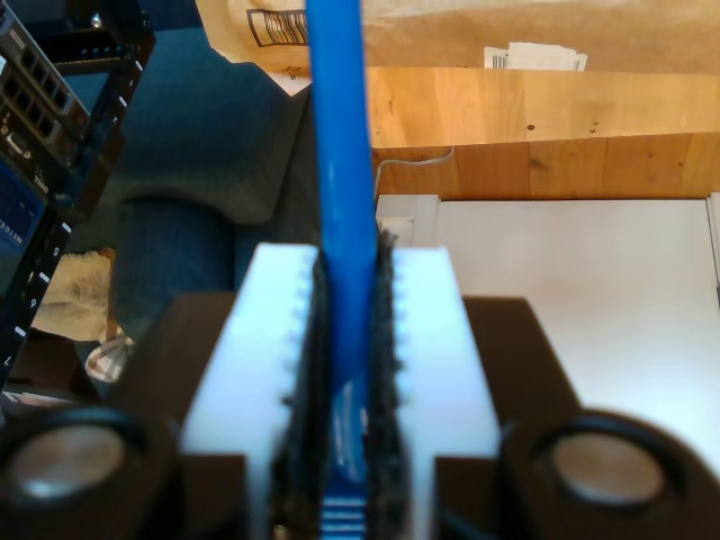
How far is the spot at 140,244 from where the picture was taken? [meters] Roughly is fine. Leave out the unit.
1.08

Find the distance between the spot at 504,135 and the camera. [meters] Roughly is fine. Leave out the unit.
0.72

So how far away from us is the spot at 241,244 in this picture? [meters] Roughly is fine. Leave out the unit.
1.19

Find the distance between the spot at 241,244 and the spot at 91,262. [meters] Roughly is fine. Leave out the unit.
0.55

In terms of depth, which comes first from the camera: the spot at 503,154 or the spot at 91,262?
spot at 91,262

